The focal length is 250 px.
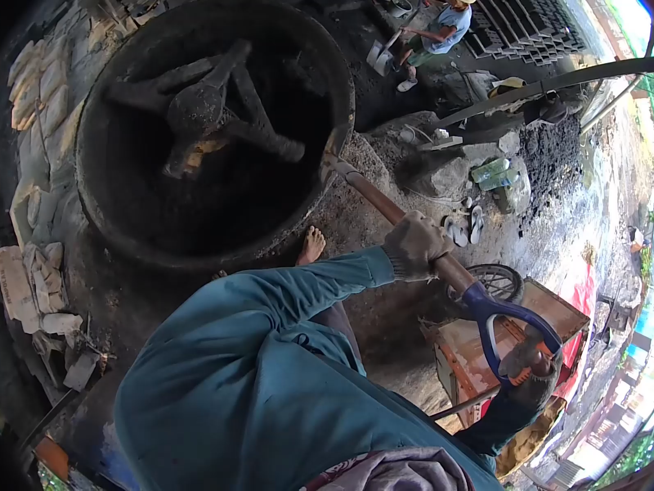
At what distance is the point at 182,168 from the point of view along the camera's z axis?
105.1 cm

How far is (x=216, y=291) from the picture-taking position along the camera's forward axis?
0.941ft

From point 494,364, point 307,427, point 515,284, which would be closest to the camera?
point 307,427

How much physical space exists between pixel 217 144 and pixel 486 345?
4.900ft

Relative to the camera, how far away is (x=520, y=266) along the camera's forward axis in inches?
72.45

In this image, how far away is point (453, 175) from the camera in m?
1.266

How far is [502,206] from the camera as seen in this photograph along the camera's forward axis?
139.8 cm

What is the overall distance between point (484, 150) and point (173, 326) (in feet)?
5.527

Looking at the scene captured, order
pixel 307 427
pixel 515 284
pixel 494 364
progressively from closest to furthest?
pixel 307 427
pixel 494 364
pixel 515 284

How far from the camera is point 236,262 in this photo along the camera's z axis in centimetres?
110.1

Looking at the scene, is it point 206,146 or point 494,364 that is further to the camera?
point 206,146

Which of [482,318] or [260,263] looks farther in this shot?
[260,263]

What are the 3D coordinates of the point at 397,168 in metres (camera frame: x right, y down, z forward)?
(0.423, -0.467, 1.442)

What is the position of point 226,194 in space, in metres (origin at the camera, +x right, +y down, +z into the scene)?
(-0.685, -0.348, 1.603)

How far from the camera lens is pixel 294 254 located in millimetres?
1287

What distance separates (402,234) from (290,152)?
3.016ft

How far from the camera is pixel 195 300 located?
0.825 feet

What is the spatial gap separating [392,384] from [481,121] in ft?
6.867

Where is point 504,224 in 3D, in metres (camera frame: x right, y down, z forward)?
(1.412, -0.171, 1.636)

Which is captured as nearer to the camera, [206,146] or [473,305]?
[473,305]

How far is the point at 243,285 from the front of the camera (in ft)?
1.058

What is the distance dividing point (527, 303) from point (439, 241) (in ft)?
4.192

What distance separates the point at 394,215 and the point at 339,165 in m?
0.251
